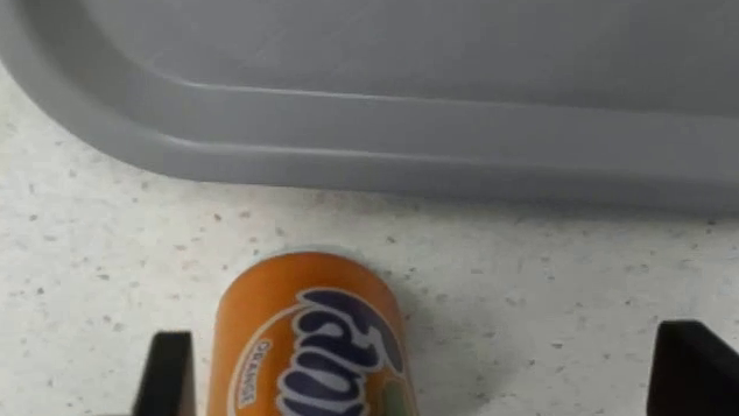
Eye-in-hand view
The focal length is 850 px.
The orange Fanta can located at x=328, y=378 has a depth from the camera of 0.202 meters.
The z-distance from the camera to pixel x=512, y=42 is 0.222 meters.
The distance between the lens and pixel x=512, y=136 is 0.227 meters.
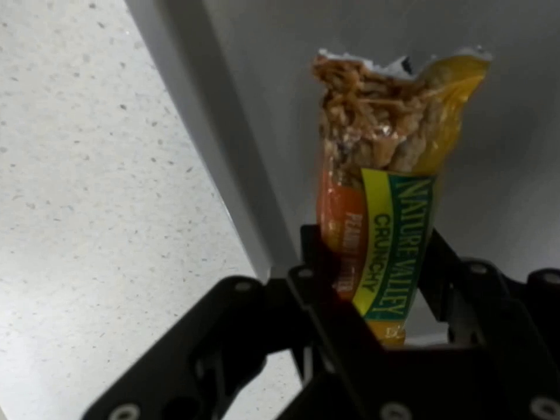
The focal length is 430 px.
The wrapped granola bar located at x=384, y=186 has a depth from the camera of 0.128 meters.
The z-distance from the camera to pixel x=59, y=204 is 0.208 meters.
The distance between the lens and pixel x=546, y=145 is 0.181 meters.
